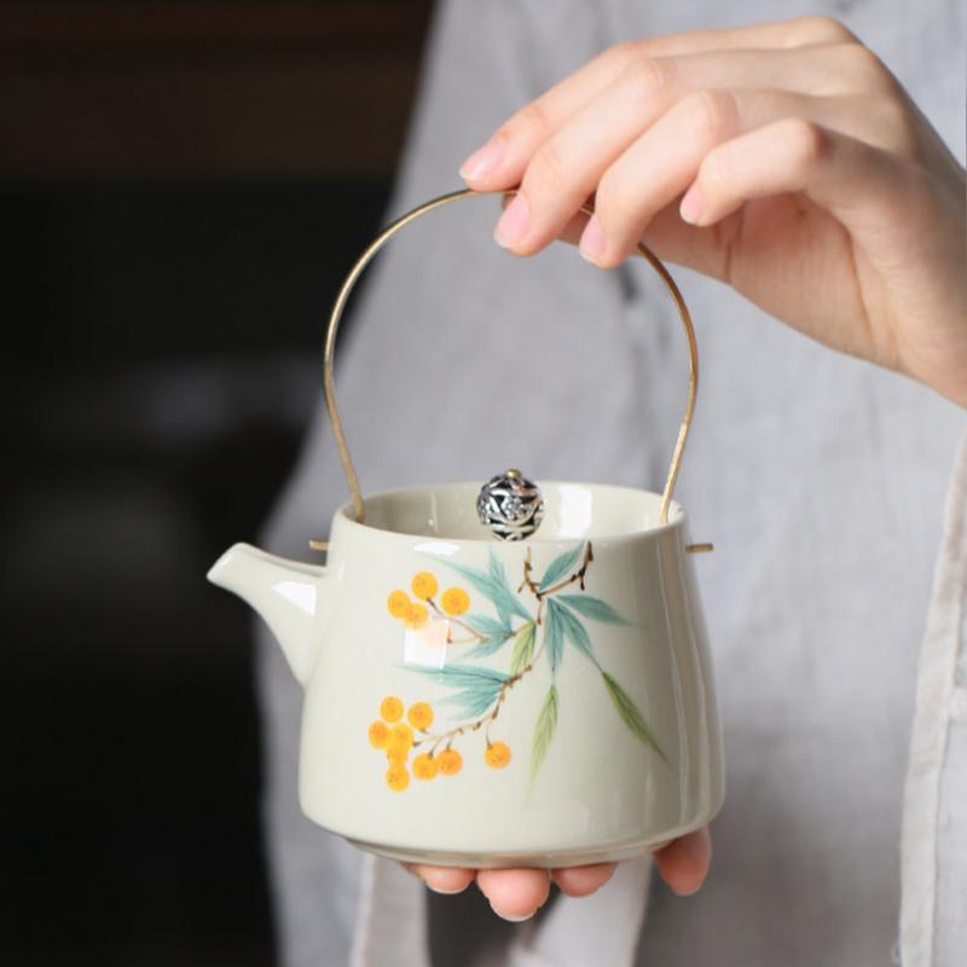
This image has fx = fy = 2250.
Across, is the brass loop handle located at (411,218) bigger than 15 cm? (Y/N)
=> N
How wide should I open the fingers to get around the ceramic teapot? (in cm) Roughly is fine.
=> 13
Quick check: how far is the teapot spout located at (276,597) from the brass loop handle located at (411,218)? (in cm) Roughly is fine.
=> 10
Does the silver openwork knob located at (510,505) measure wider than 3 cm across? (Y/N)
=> N
